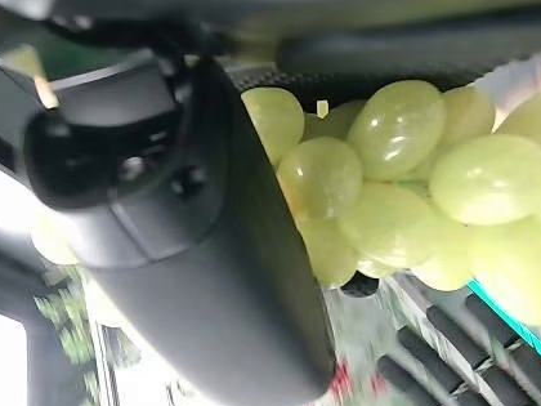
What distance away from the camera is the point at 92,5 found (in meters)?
0.05

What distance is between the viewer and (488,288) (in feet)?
0.31

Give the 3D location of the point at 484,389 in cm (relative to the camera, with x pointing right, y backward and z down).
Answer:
(13.0, -22.1, 11.4)

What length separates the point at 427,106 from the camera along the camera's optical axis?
0.09 meters

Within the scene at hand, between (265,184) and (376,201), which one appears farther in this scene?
(376,201)

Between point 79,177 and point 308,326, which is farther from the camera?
point 308,326

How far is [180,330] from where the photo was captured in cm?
6.6

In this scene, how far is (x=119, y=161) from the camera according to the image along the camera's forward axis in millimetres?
55

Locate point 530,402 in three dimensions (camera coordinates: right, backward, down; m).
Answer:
(0.149, -0.206, 0.115)

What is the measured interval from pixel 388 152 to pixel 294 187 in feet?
0.08

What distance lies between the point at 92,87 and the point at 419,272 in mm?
90

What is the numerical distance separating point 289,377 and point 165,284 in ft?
0.12

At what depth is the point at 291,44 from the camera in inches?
2.32

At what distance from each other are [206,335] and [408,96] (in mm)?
73

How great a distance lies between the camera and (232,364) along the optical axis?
72 millimetres

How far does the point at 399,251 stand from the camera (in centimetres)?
9.8
